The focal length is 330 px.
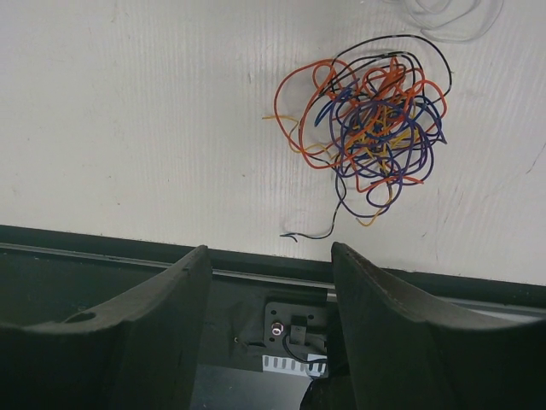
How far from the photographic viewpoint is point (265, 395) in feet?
1.400

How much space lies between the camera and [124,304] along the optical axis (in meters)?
0.083

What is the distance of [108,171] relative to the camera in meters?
0.322

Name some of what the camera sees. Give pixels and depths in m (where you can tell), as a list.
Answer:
- loose ball (371, 129): 0.240 m
- faint white wire (458, 17)

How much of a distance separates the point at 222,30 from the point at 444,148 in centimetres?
20.3

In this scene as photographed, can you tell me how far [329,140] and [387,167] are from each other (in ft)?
0.174

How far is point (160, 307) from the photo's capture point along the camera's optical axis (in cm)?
8.3

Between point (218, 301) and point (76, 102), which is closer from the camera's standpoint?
point (76, 102)

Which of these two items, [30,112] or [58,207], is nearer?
[30,112]

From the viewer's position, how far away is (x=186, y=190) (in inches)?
12.60

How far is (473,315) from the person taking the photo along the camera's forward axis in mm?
70

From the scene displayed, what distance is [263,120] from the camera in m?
0.283

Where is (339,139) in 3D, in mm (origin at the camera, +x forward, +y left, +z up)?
(281, -56, 59)

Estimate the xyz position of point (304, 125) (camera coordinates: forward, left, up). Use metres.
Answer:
(0.280, -0.026, 0.071)

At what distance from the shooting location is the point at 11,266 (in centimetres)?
38.8

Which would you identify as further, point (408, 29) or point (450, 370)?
point (408, 29)

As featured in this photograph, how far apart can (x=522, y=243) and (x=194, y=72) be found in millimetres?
327

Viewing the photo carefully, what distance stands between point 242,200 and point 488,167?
0.215 metres
